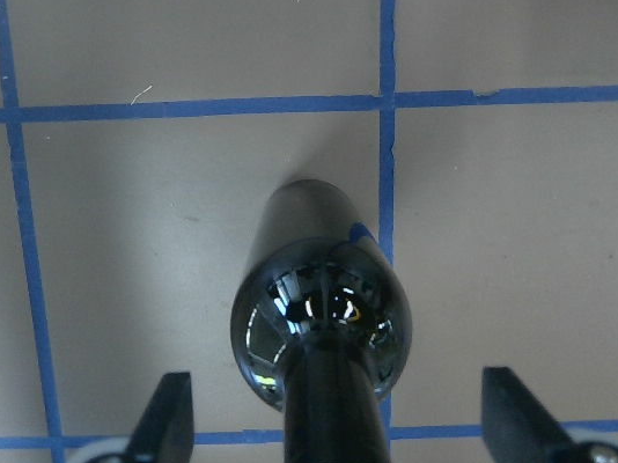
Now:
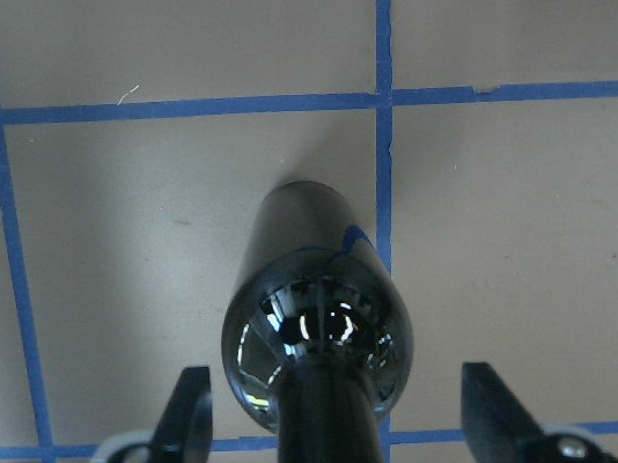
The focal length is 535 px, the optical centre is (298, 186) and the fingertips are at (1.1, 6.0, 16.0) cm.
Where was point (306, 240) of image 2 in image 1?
[310, 231]
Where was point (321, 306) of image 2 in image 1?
[325, 289]
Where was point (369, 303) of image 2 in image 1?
[371, 289]
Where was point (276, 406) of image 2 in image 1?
[281, 384]
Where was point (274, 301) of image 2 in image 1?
[280, 286]
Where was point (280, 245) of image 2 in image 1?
[286, 236]
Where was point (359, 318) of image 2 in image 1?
[361, 303]
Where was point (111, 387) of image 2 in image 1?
[120, 378]
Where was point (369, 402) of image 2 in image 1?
[370, 380]
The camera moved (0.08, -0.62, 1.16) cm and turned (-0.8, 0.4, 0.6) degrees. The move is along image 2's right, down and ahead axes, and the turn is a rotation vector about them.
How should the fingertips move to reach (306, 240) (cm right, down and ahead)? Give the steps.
Same point in image 1: (310, 231)
Lens distortion: small
With the camera's turn undone = (310, 231) rotated by (0.8, -0.4, -0.6) degrees = (307, 223)
Parallax in y = 223 - 240 = -17 px
Pixels from centre = 223 - 186 = 37 px
Depth = (focal length × move down - pixels from centre × move ahead) / parallax = (535 × (-0.62) - 37 × 1.16) / (-17) = (-331.7 - 42.92) / (-17) = -374.62 / (-17) = 22.0 cm
Right of the camera = (x - centre x) × depth / focal length = (306 - 298) × 22.0 / 535 = 0.3 cm
Down from the camera = (y - centre y) × depth / focal length = (240 - 186) × 22.0 / 535 = 2.2 cm
From the fingertips = (right, down, depth) - fingertips = (0.3, 2.2, 22.0) - (1.1, 6.0, 16.0) = (-0.8, -3.8, 6.0) cm
Between the fingers? no
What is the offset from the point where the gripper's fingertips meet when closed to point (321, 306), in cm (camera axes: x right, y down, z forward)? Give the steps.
Same point in image 1: (325, 289)
Lens distortion: small
With the camera's turn undone = (325, 289) rotated by (0.8, -0.4, -0.6) degrees = (322, 281)
Parallax in y = 281 - 306 = -25 px
Pixels from centre = 281 - 186 = 95 px
Depth = (focal length × move down - pixels from centre × move ahead) / parallax = (535 × (-0.62) - 95 × 1.16) / (-25) = (-331.7 - 110.2) / (-25) = -441.9 / (-25) = 17.7 cm
Right of the camera = (x - centre x) × depth / focal length = (321 - 298) × 17.7 / 535 = 0.8 cm
Down from the camera = (y - centre y) × depth / focal length = (306 - 186) × 17.7 / 535 = 4.0 cm
From the fingertips = (right, down, depth) - fingertips = (0.8, 4.0, 17.7) - (1.1, 6.0, 16.0) = (-0.3, -2.0, 1.7) cm
Between the fingers? no
